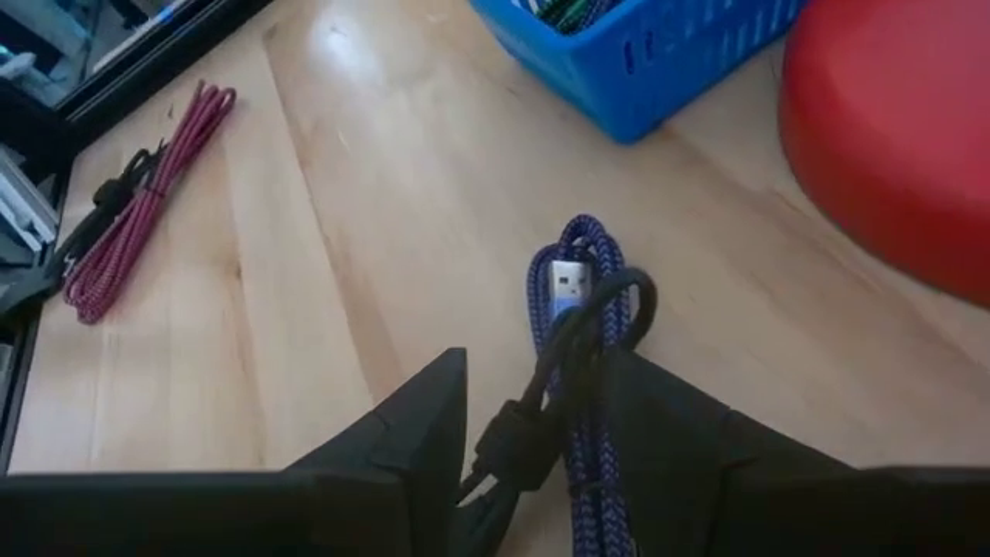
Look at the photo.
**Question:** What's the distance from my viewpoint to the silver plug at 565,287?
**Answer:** Around 0.14 m.

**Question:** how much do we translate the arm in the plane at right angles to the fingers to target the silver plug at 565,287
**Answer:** About 0.01 m right and 0.00 m up.

